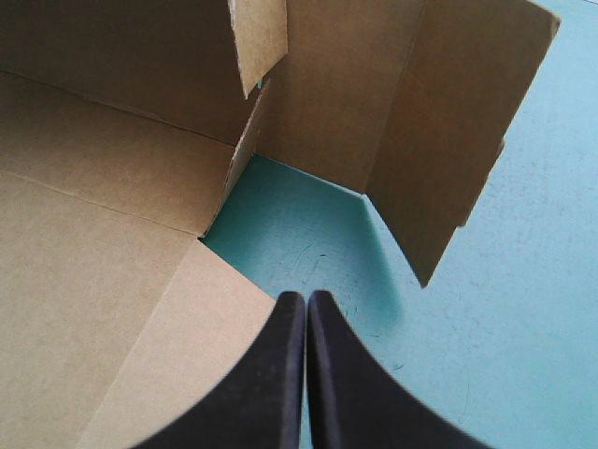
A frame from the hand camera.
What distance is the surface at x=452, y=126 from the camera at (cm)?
Around 24.4 cm.
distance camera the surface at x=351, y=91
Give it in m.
Around 0.299 m.
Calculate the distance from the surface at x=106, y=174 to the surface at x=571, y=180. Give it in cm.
Around 39.2 cm.
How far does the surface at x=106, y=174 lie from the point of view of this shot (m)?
Around 0.361 m.
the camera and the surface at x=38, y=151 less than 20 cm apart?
No.
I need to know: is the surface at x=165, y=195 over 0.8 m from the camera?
No.
